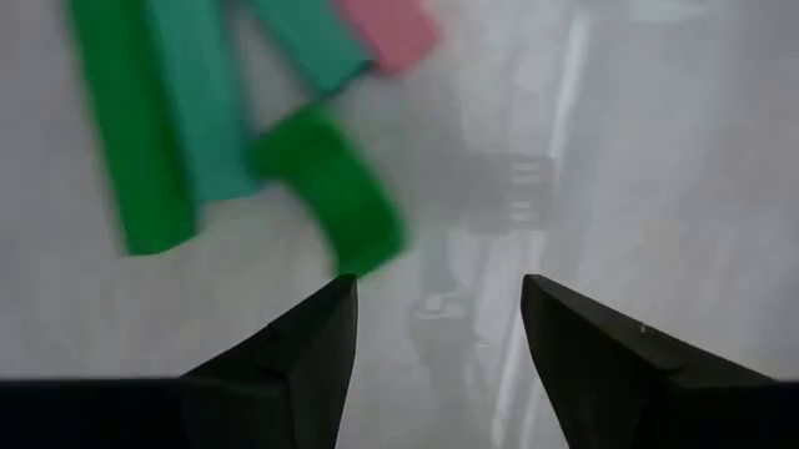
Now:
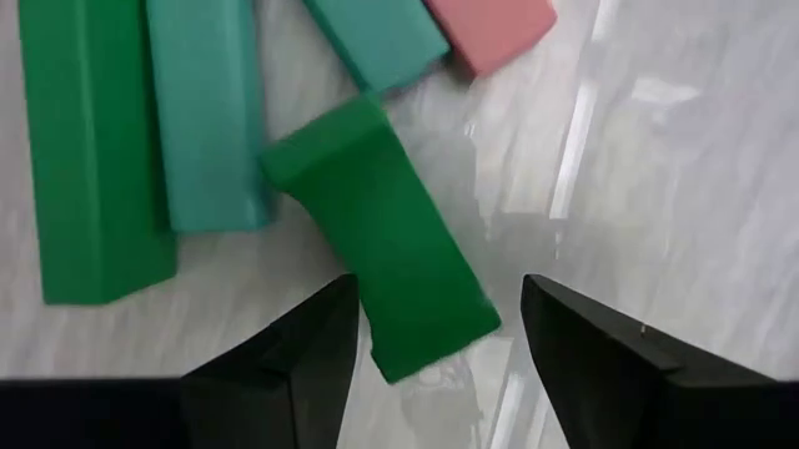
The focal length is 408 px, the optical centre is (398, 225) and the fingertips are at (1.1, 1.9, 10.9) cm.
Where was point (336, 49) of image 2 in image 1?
[291, 55]
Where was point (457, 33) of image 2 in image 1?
[374, 41]
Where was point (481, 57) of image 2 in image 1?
[395, 59]
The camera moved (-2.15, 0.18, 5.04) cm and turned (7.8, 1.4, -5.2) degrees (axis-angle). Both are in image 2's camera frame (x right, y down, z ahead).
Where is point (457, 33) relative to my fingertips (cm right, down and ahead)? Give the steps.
In image 1: (374, 41)
Lens distortion: small
Corrected for the turn = (374, 41) rotated by (-7.8, -1.4, 5.2) degrees = (379, 102)
Parallax in x = 379 − 457 = -78 px
Pixels from centre = 379 − 398 = -19 px
Depth = (focal length × move right − pixels from centre × move ahead) ÷ parallax = (408 × (-2.15) − (-19) × 5.04) ÷ (-78) = (-877.2 − (-95.76)) ÷ (-78) = -781.44 ÷ (-78) = 10.0 cm
Right of the camera = (x − centre x) × depth ÷ focal length = (457 − 398) × 10.0 ÷ 408 = 1.4 cm
Down from the camera = (y − centre y) × depth ÷ focal length = (33 − 225) × 10.0 ÷ 408 = -4.7 cm
Offset = (right, down, depth) − fingertips = (1.4, -4.7, 10.0) − (1.1, 1.9, 10.9) = (0.3, -6.6, -0.9) cm
Between the fingers? no
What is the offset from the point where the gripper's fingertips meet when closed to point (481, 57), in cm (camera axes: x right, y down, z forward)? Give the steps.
In image 1: (395, 59)
Lens distortion: small
Corrected for the turn = (395, 59) rotated by (-7.8, -1.4, 5.2) degrees = (397, 121)
Parallax in x = 397 − 481 = -84 px
Pixels from centre = 397 − 398 = -1 px
Depth = (focal length × move right − pixels from centre × move ahead) ÷ parallax = (408 × (-2.15) − (-1) × 5.04) ÷ (-84) = (-877.2 − (-5.04)) ÷ (-84) = -872.16 ÷ (-84) = 10.4 cm
Right of the camera = (x − centre x) × depth ÷ focal length = (481 − 398) × 10.4 ÷ 408 = 2.1 cm
Down from the camera = (y − centre y) × depth ÷ focal length = (57 − 225) × 10.4 ÷ 408 = -4.3 cm
Offset = (right, down, depth) − fingertips = (2.1, -4.3, 10.4) − (1.1, 1.9, 10.9) = (1.0, -6.2, -0.5) cm
Between the fingers? no
